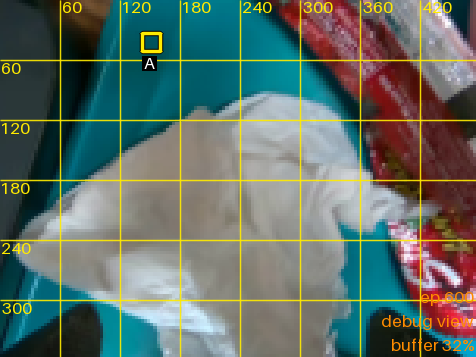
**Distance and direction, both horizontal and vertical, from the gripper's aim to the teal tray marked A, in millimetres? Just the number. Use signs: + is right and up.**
(-24, +60)

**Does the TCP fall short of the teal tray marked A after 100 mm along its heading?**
no

